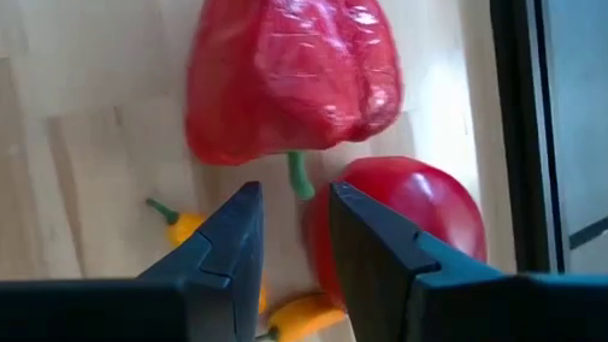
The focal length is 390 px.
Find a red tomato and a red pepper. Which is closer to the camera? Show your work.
Red tomato: at (428, 196), depth ≈ 13.9 cm
Red pepper: at (295, 52), depth ≈ 10.5 cm
Compare the depths: 10.5 < 13.9
Answer: red pepper
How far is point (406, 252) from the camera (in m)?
0.07
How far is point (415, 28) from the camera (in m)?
0.20
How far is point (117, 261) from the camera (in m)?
0.14
